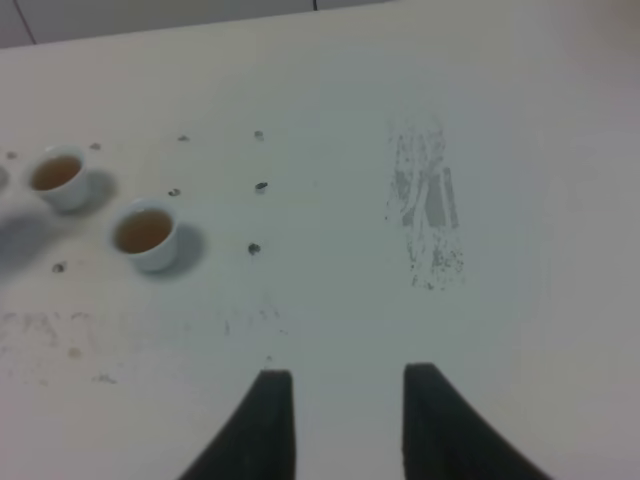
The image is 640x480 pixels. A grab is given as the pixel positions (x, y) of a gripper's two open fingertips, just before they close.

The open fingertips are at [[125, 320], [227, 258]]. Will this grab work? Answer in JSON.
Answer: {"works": false, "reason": "misses"}

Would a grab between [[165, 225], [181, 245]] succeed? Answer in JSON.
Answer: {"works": false, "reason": "too_narrow"}

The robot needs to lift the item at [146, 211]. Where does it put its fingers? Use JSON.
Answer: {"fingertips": [[101, 274], [201, 221]]}

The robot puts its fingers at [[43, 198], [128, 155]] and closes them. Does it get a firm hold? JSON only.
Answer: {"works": false, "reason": "finger_hits_object"}

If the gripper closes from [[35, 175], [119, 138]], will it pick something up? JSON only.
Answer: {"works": false, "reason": "slips"}

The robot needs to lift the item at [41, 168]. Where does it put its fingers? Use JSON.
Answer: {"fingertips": [[23, 215], [108, 165]]}

